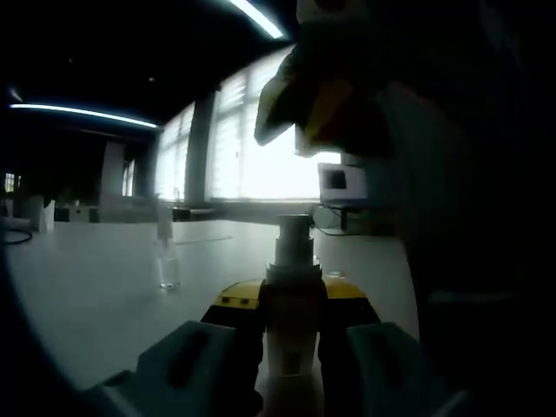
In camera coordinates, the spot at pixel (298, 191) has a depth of 62 in.
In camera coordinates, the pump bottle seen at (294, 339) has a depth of 3 in.
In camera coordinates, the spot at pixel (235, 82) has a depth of 86 in.
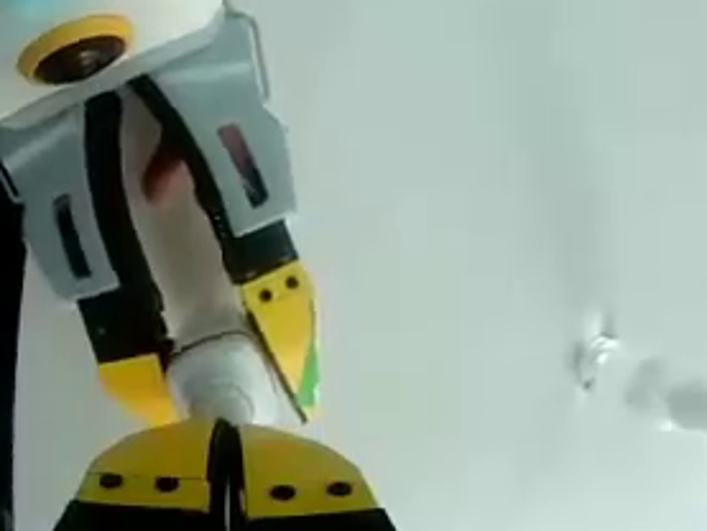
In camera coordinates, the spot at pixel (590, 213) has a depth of 11 in.
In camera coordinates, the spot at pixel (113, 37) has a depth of 4 in.
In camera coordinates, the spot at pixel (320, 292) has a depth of 10 in.
